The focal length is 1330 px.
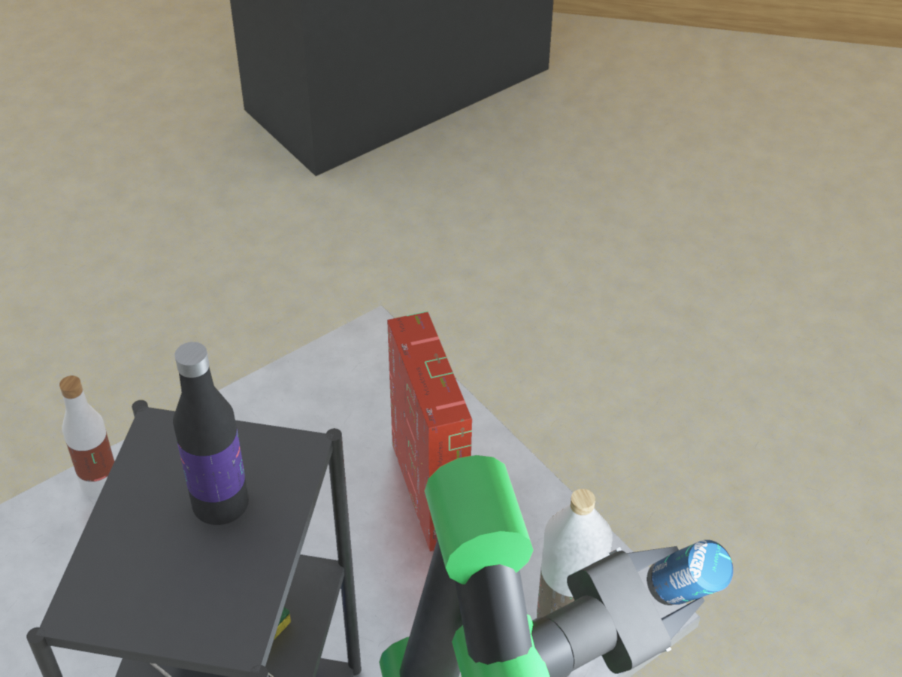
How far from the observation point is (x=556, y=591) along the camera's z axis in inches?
69.15

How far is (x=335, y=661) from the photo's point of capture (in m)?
1.838

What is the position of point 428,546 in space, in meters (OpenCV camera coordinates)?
(-0.033, 0.309, 1.982)

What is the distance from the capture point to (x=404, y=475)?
6.767ft

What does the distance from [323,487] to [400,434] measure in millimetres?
154

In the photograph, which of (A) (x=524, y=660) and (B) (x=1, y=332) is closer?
(A) (x=524, y=660)

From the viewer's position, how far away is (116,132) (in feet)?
12.568

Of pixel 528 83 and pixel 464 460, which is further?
pixel 528 83

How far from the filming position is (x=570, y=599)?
1757mm

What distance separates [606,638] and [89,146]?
8.919 ft

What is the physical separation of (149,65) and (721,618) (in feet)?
7.964

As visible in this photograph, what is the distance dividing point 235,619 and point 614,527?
1680 mm

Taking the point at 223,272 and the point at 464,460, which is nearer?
the point at 464,460

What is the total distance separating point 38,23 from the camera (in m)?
4.211

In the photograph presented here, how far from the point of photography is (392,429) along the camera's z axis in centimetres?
208.5

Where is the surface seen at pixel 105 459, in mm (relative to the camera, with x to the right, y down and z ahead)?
(-519, 181, 2003)

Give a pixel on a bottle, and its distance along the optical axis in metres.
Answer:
[85, 438], 1.949 metres

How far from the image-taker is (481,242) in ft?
11.543
